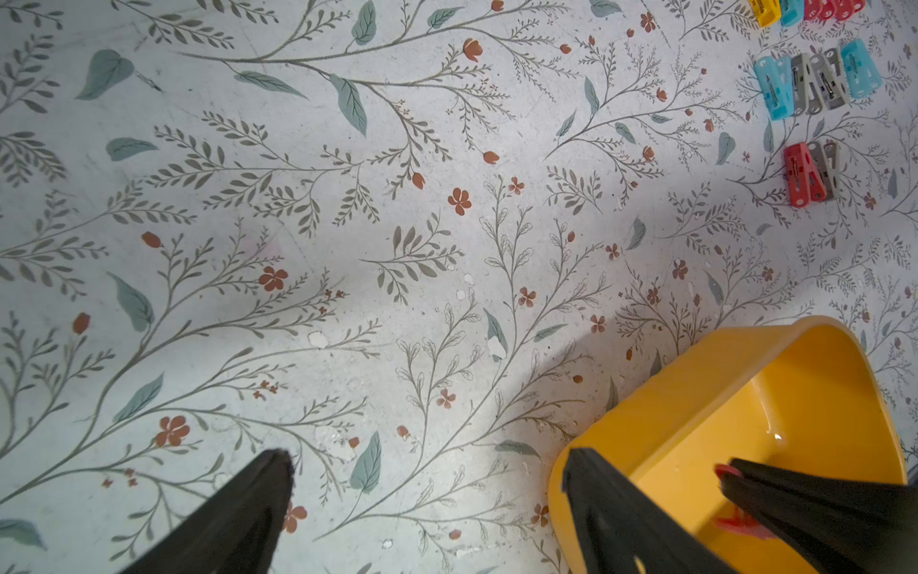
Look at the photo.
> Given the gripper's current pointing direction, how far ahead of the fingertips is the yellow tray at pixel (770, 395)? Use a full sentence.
Along the tool axis, the yellow tray at pixel (770, 395) sits beyond the tool tip by 5.9 inches.
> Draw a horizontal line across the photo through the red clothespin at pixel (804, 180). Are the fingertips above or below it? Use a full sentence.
In the photo, the fingertips are below the red clothespin at pixel (804, 180).
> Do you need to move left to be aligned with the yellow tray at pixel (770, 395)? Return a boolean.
False
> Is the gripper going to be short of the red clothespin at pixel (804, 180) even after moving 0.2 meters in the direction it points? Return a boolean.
True
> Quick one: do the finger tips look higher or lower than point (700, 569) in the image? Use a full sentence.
The finger tips are higher in the image.
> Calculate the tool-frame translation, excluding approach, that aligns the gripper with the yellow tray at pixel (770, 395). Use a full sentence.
Aligning the claw with the yellow tray at pixel (770, 395) in gripper coordinates takes 11.4 inches right and 4.9 inches down.
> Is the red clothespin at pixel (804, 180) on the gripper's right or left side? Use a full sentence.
To center on the red clothespin at pixel (804, 180), the arm must translate right.
